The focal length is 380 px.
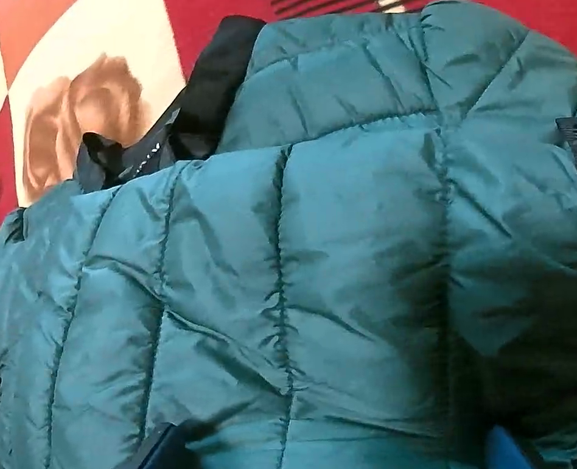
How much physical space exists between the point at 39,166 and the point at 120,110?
0.139 m

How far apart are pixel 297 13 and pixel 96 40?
187 millimetres

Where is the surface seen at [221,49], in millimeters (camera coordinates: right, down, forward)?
(-39, -107, 193)

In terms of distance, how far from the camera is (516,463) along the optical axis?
63 millimetres

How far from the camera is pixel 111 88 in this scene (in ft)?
0.905

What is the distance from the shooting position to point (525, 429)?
0.249 feet

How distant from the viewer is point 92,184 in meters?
0.239

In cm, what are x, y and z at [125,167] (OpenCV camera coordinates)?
(-11.3, -5.1, 24.2)

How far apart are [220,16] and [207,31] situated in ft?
0.047

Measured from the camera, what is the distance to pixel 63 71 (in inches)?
11.63

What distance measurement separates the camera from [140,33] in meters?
0.256

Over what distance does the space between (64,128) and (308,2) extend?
246mm

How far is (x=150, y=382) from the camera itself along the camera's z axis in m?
0.113

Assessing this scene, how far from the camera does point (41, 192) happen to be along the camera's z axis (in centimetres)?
33.3

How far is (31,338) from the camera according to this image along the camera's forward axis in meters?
0.154

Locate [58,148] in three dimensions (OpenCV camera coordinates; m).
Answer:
(-0.225, -0.096, 0.315)
